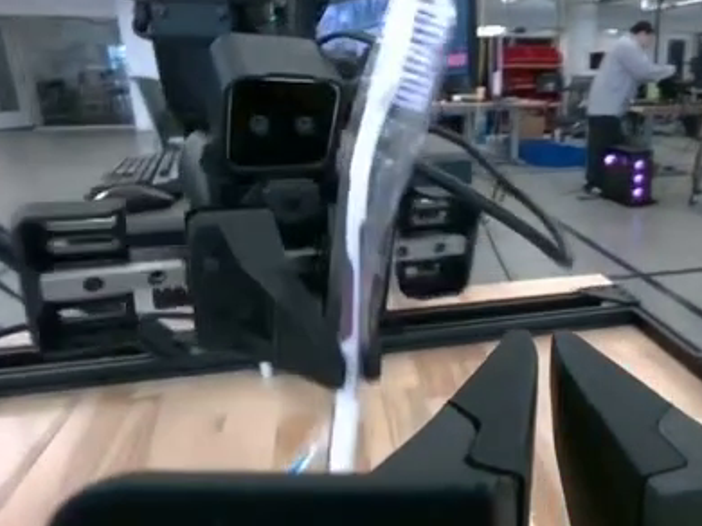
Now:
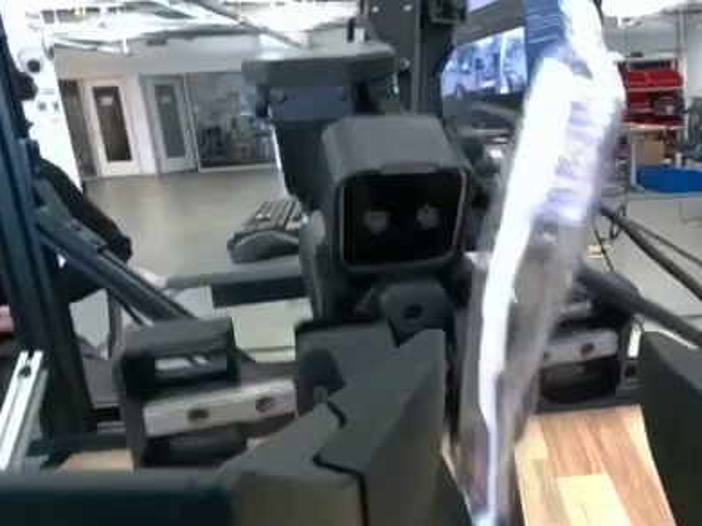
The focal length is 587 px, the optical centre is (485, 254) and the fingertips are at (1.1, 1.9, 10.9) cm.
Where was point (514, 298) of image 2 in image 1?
[373, 166]
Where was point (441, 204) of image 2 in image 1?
[317, 115]
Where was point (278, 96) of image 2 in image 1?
[159, 11]
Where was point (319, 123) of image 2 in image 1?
[203, 39]
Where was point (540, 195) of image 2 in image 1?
[393, 84]
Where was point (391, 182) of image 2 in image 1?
[272, 90]
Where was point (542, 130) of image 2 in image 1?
[394, 37]
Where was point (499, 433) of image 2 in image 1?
[361, 273]
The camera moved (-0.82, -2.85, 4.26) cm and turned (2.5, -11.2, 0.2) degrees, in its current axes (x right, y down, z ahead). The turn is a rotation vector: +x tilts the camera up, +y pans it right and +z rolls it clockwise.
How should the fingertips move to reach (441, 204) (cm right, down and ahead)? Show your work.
Same point in image 1: (317, 115)
Lens distortion: small
Without the rotation = (317, 115) rotated by (-2.5, 11.2, -0.2) degrees = (437, 147)
Disparity in y = 147 - 204 = -57 px
Pixels from centre = 147 - 254 = -107 px
Depth = (focal length * move down - pixels from centre * move ahead) / disparity = (587 * (-2.85) - (-107) * 4.26) / (-57) = (-1672.95 - (-455.82)) / (-57) = -1217.13 / (-57) = 21.4 cm
Right of the camera = (x - centre x) * depth / focal length = (441 - 485) * 21.4 / 587 = -1.6 cm
Down from the camera = (y - centre y) * depth / focal length = (204 - 254) * 21.4 / 587 = -1.8 cm
Offset = (right, down, depth) - fingertips = (-1.6, -1.8, 21.4) - (1.1, 1.9, 10.9) = (-2.7, -3.7, 10.5) cm
Between the fingers? no
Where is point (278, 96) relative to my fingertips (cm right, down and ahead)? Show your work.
Same point in image 1: (159, 11)
Lens distortion: small
Without the rotation = (159, 11) rotated by (-2.5, 11.2, -0.2) degrees = (299, 60)
Disparity in y = 60 - 96 = -36 px
Pixels from centre = 60 - 254 = -194 px
Depth = (focal length * move down - pixels from centre * move ahead) / disparity = (587 * (-2.85) - (-194) * 4.26) / (-36) = (-1672.95 - (-826.44)) / (-36) = -846.51 / (-36) = 23.5 cm
Right of the camera = (x - centre x) * depth / focal length = (278 - 485) * 23.5 / 587 = -8.3 cm
Down from the camera = (y - centre y) * depth / focal length = (96 - 254) * 23.5 / 587 = -6.3 cm
Offset = (right, down, depth) - fingertips = (-8.3, -6.3, 23.5) - (1.1, 1.9, 10.9) = (-9.4, -8.2, 12.6) cm
Between the fingers? no
